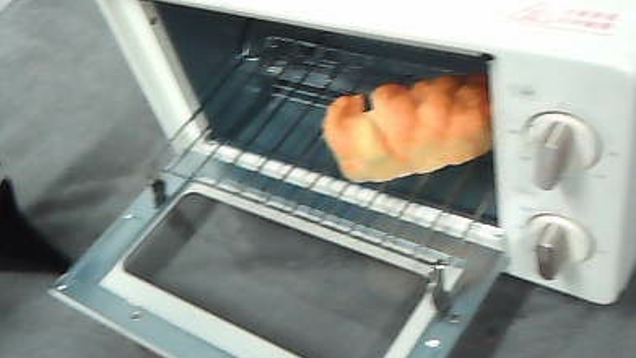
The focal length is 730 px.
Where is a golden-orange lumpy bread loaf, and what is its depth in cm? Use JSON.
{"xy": [418, 129], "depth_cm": 44.8}
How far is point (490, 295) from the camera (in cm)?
49.4
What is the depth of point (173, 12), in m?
0.536
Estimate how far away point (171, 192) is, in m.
0.602
